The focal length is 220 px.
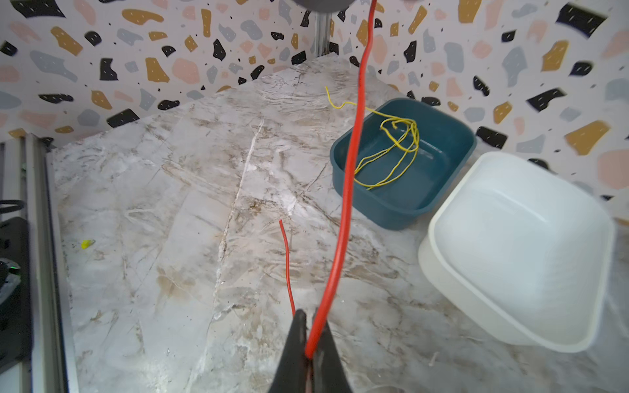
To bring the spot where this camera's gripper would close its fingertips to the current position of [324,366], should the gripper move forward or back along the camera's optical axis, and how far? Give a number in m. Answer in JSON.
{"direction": "back", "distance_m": 0.029}

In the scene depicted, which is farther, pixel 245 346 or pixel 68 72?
pixel 68 72

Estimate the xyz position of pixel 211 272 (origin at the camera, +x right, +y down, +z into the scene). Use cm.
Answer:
(-12.9, 9.7, 29.1)

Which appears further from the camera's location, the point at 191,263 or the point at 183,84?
the point at 183,84

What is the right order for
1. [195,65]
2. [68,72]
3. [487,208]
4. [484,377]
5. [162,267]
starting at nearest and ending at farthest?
[484,377], [162,267], [487,208], [68,72], [195,65]

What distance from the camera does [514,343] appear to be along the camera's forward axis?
235 mm

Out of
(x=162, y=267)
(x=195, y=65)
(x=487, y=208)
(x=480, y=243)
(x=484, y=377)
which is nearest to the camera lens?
(x=484, y=377)

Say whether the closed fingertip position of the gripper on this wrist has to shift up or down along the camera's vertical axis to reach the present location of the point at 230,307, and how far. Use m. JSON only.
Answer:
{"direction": "down", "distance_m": 0.077}

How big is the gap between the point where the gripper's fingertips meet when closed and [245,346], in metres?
0.20

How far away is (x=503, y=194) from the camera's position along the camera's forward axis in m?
0.37

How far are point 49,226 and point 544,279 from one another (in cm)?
69.4

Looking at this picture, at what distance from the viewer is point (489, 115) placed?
453mm

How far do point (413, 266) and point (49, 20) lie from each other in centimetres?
68.6

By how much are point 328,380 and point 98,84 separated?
2.096 ft

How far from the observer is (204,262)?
0.30 metres

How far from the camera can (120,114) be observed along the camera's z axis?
502mm

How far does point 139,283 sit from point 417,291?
356 millimetres

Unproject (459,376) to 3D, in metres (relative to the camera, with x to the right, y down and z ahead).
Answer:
(0.161, 0.183, 0.237)

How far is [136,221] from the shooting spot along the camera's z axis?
0.33m

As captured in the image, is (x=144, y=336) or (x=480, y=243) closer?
(x=144, y=336)

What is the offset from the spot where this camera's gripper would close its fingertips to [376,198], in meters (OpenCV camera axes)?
(0.089, -0.045, 0.192)

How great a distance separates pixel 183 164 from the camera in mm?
399

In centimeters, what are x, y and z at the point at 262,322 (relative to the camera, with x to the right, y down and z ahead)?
(-5.4, 14.1, 26.1)

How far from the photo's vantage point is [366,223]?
1.117ft

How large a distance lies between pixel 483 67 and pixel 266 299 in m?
0.55

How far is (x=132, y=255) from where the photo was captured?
302 mm

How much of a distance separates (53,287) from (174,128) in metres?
0.30
